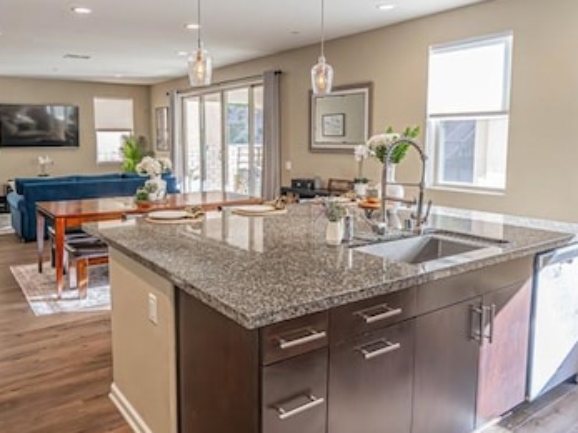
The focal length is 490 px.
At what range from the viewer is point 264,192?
7043mm

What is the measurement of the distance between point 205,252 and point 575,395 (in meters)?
2.17

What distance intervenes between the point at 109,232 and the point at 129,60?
5.66 m

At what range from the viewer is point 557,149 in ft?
13.3

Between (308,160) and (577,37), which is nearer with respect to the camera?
(577,37)

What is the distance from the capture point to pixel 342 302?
5.02 ft

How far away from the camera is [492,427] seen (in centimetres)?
242

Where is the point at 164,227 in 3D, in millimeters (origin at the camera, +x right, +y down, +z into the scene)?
(-659, 53, 2529)

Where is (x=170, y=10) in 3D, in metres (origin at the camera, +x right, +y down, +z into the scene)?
(-1.13, -1.95, 4.48)

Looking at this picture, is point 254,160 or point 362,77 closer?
point 362,77

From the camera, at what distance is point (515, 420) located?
2.50 metres

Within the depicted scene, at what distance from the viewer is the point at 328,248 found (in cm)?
212

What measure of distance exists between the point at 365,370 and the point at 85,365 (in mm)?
1962

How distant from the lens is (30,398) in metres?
2.57

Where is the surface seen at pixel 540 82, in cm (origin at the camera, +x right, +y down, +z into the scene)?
(204, -110, 407)

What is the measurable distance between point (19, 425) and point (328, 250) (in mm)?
1717

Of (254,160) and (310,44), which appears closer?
(310,44)

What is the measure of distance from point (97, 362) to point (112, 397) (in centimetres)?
50

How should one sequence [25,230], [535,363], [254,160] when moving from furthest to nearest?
[254,160], [25,230], [535,363]

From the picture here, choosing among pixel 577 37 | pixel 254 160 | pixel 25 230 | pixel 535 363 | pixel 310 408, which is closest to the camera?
pixel 310 408

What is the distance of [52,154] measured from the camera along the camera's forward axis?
937 cm

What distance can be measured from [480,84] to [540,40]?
638 millimetres

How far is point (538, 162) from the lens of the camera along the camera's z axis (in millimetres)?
4168
